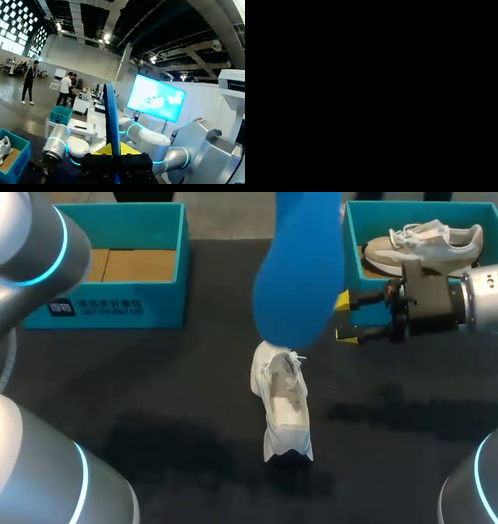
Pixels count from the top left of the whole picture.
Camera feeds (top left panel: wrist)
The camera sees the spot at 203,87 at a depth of 2.4 m.
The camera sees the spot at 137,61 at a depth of 7.6 m.
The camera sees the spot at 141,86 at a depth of 2.0 m.
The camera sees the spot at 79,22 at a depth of 5.1 m.
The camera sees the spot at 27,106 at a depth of 2.7 m.
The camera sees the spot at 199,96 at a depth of 2.5 m.
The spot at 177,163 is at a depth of 0.4 m.
